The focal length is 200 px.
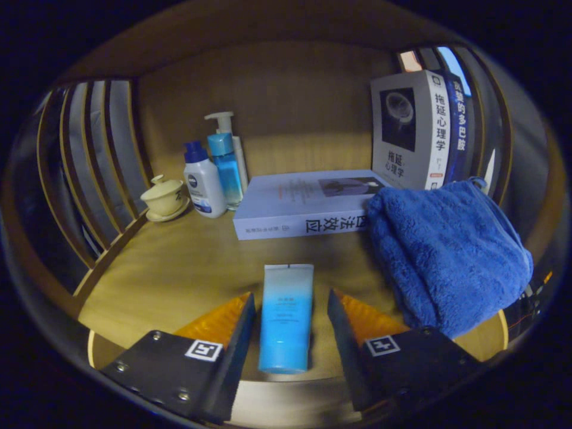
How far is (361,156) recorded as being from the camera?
362 mm

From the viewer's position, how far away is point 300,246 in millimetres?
220

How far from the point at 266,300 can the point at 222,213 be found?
0.667 ft

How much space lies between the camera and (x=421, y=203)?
15.5 cm

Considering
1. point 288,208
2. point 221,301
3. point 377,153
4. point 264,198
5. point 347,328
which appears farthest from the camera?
point 377,153

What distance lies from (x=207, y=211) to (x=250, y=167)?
13.7 cm

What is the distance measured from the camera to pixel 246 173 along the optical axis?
37.0 centimetres

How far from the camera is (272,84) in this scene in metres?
0.276

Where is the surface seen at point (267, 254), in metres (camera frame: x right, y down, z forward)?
(-0.021, 0.051, 0.213)

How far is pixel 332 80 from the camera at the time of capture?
10.71 inches

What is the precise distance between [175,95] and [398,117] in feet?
1.315

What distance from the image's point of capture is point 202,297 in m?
0.160

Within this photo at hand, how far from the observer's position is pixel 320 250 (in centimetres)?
21.2

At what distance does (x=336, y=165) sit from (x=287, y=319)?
1.120 ft

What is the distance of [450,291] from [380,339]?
6.6 centimetres

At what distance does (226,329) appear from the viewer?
3.45 inches

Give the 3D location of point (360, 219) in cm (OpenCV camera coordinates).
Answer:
(9.2, 0.7, 22.8)

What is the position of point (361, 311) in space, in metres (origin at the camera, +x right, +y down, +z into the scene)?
(0.046, 0.069, 0.100)

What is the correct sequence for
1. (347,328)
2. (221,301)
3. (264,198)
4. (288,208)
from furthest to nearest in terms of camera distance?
(264,198), (288,208), (221,301), (347,328)

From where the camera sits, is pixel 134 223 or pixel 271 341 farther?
pixel 134 223

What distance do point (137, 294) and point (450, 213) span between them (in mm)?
348

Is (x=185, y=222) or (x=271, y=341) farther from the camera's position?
(x=185, y=222)

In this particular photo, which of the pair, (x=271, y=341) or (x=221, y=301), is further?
(x=221, y=301)
